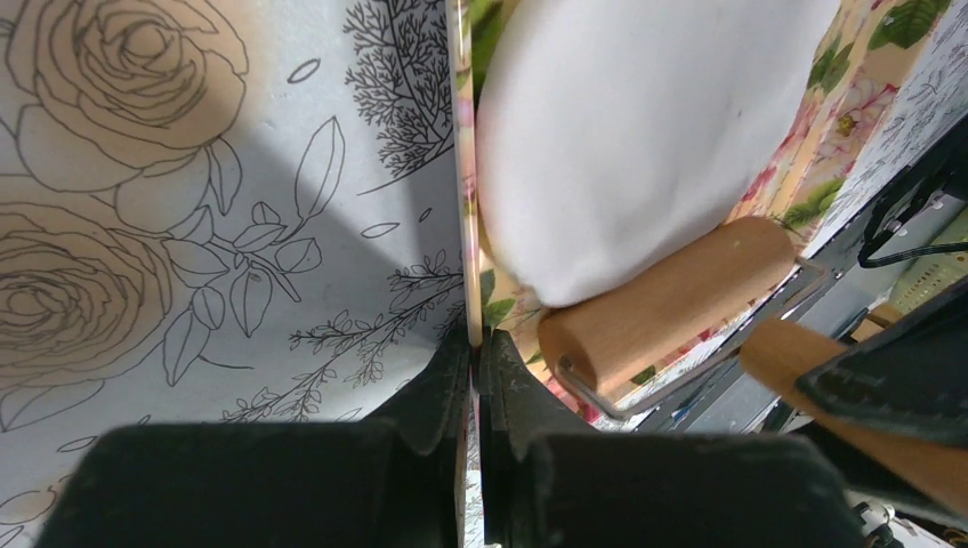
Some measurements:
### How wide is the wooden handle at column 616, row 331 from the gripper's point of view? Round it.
Around 3 cm

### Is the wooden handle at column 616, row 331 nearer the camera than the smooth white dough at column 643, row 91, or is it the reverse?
The smooth white dough

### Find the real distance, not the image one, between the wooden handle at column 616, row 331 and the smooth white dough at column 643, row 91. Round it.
Around 7 cm

